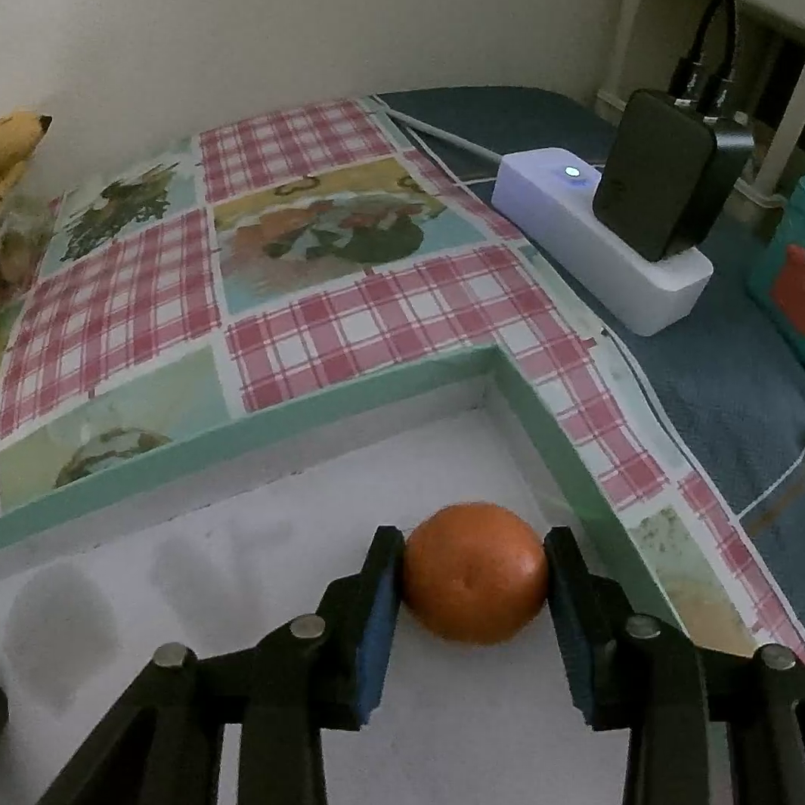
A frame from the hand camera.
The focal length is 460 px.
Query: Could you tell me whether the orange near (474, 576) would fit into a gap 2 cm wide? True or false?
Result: False.
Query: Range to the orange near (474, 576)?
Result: 9.9 cm.
